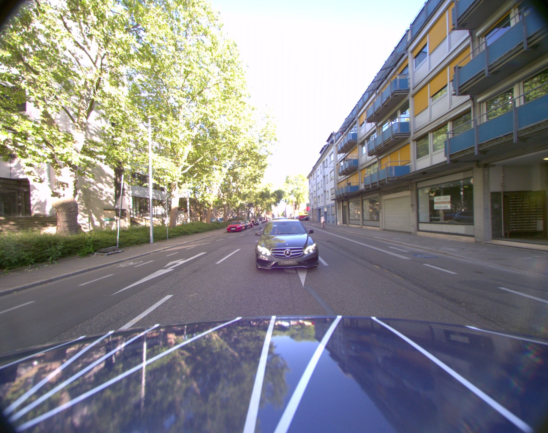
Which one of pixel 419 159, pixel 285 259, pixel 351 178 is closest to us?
pixel 285 259

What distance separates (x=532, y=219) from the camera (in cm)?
791

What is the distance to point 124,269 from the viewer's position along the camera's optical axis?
24.7ft

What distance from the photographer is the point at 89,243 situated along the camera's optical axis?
9.01 m

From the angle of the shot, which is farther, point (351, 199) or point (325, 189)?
point (325, 189)

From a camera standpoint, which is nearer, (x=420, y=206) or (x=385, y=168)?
(x=420, y=206)

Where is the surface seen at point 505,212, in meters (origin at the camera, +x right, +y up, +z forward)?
(9.63, 0.16, 8.06)

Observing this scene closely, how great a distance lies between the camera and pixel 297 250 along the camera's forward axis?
17.1 ft

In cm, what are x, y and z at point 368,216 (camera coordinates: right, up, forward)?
(980, -5, 2012)

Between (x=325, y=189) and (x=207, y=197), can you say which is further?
(x=325, y=189)

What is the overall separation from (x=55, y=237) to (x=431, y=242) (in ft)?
56.5

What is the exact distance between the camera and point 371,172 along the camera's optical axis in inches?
587

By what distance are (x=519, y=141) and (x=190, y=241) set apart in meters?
17.3

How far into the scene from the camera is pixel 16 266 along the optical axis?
21.5 feet

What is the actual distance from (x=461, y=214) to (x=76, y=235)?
25.9 meters

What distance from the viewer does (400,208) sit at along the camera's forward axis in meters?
13.8

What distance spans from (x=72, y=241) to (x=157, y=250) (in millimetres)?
3620

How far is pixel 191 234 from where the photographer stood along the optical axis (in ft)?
64.0

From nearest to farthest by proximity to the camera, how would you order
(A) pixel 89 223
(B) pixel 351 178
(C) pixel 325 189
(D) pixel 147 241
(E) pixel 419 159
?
(E) pixel 419 159
(D) pixel 147 241
(A) pixel 89 223
(B) pixel 351 178
(C) pixel 325 189

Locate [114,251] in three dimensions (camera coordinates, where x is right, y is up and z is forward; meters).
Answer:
(-7.89, -1.75, 9.61)

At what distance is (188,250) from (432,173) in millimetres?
14000

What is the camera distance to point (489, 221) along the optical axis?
26.5 ft

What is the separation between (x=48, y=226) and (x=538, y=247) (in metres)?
26.4
